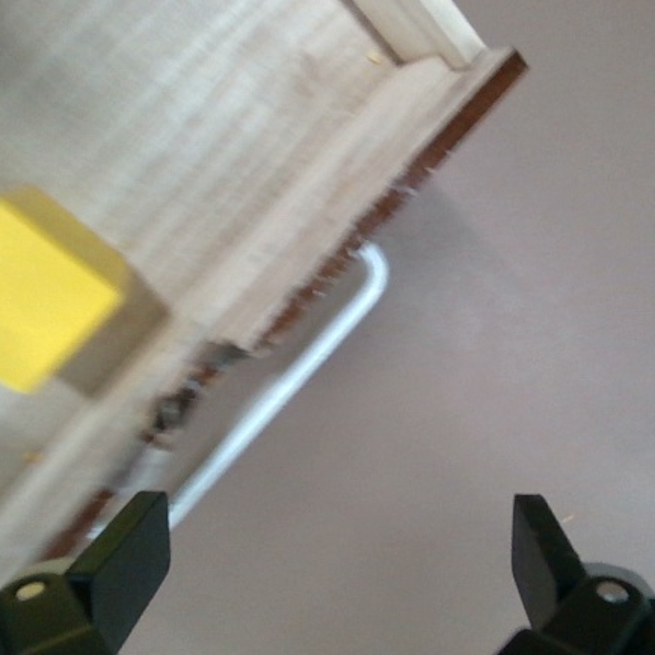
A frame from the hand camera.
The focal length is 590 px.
The yellow block @ (3, 305) vs the white handle @ (296, 365), closer to tool tip? Format: JSON
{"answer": "white handle"}
Distance, please: fingertips to the drawer @ (192, 86). Report lengths in cm. Format: JSON
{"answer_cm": 17.4}
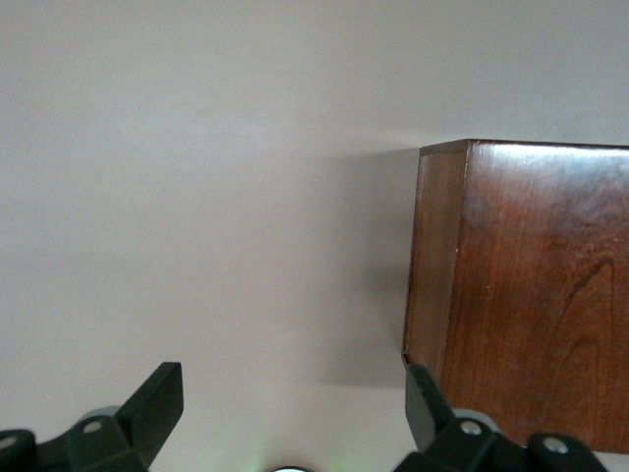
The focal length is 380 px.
Distance, please: fingertips to the box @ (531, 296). Report lengths in cm. Format: JSON
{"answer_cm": 34.0}
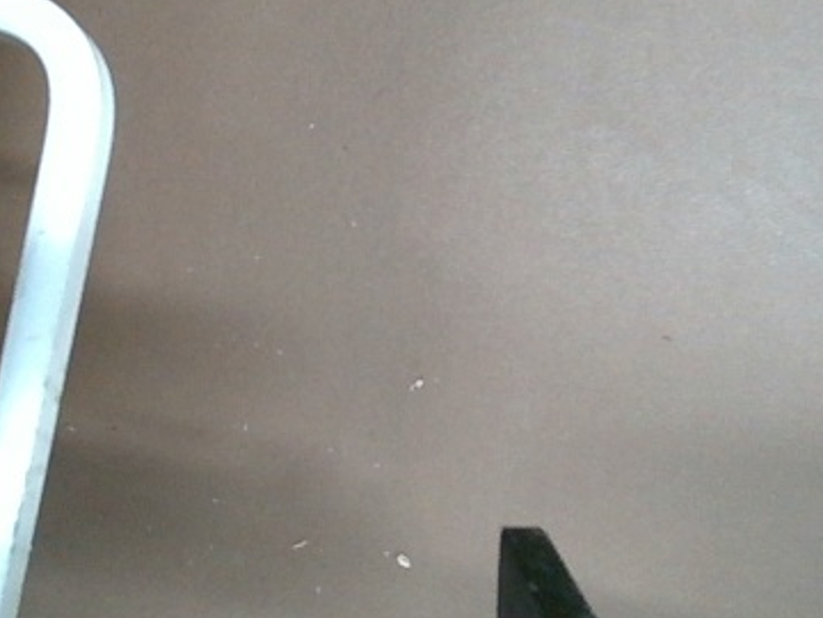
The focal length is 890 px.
Distance, please: fingertips to the handle bar @ (49, 344). Report lengths in cm. Format: JSON
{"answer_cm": 6.4}
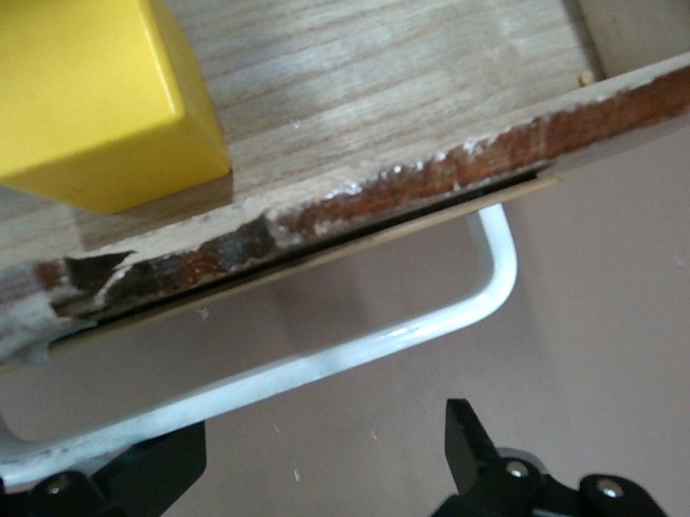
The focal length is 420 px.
Distance, please: fingertips to the handle @ (323, 361). Report lengths in cm. Format: JSON
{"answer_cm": 4.4}
